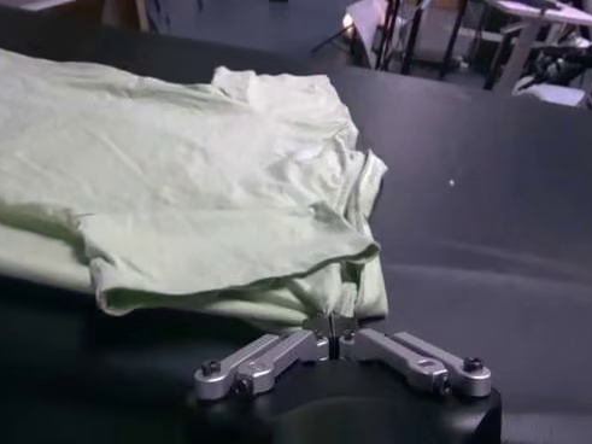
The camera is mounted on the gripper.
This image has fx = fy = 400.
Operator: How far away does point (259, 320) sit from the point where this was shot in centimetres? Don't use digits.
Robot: Twenty-five centimetres
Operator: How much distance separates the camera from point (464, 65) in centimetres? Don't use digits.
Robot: Three hundred forty-two centimetres
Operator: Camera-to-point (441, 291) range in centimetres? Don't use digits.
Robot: Twenty-nine centimetres
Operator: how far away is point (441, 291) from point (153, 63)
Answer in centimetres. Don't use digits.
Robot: Fifty-one centimetres
